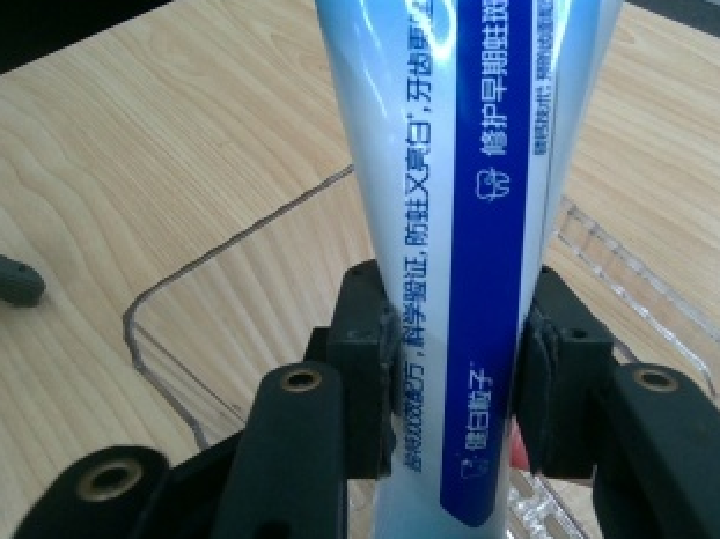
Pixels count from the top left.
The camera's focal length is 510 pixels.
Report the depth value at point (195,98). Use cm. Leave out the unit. 33.3
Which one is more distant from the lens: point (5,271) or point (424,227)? point (5,271)
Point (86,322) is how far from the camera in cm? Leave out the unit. 24.1
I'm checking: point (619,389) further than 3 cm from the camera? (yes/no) yes
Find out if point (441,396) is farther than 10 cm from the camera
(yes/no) no
